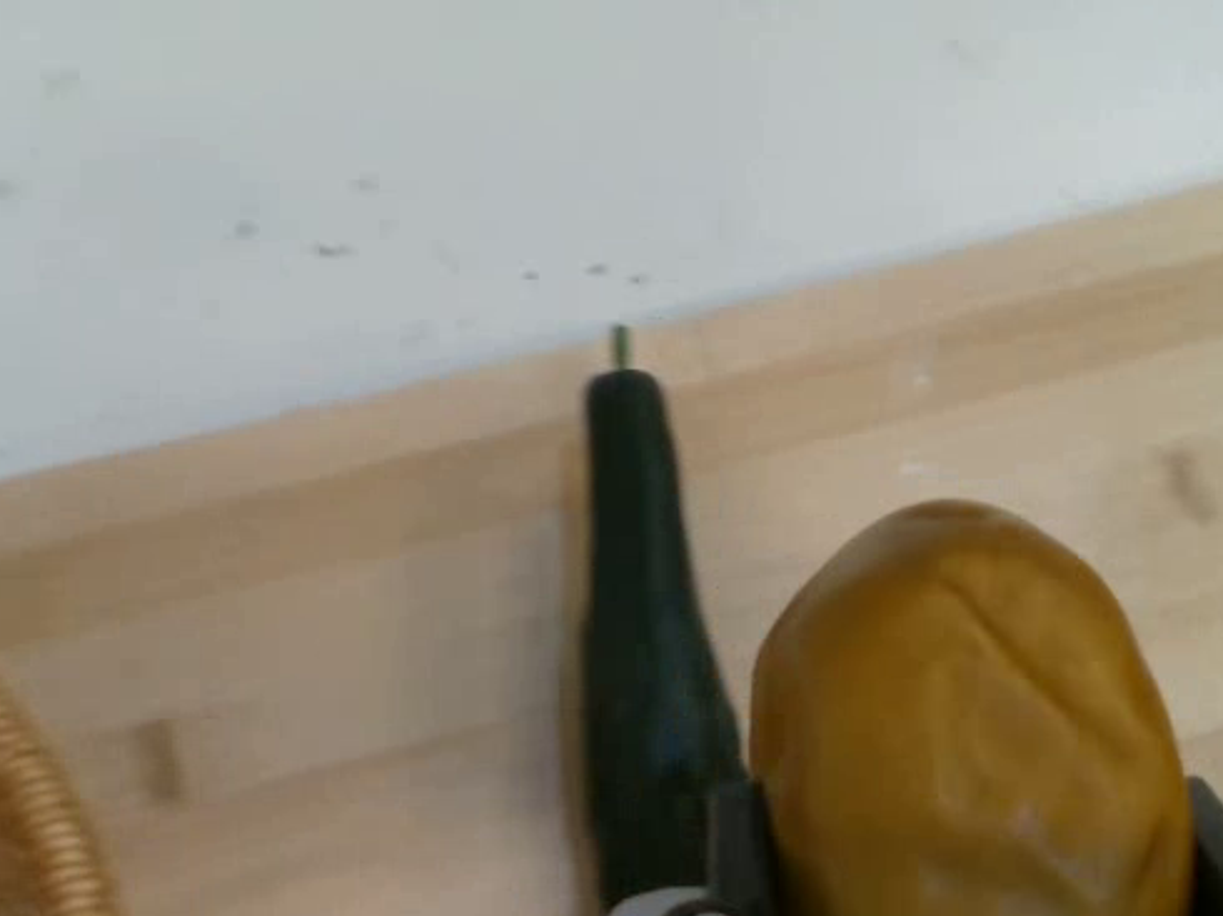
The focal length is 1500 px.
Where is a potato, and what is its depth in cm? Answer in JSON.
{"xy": [972, 787], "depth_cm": 15.4}
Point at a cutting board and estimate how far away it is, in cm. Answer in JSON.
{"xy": [383, 727], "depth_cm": 34.1}
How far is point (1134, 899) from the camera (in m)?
0.153
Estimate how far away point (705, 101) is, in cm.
43.6
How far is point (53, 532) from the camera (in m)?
0.359
